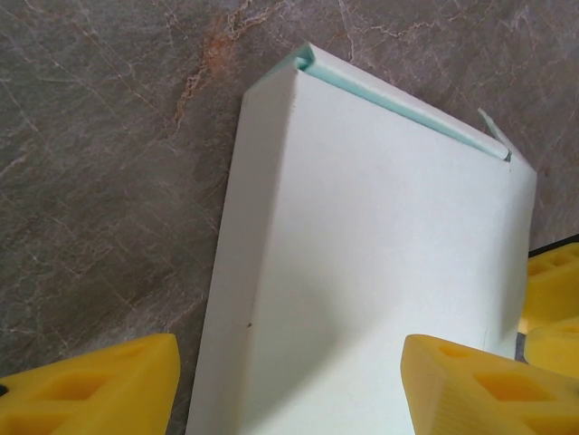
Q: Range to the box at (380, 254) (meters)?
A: It's roughly 0.111 m from the lens.
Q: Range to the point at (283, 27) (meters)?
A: It's roughly 0.138 m from the lens.
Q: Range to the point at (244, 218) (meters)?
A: It's roughly 0.107 m from the lens.
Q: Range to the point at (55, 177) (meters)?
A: It's roughly 0.102 m from the lens.
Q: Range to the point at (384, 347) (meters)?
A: It's roughly 0.113 m from the lens.
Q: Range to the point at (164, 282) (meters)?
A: It's roughly 0.118 m from the lens.
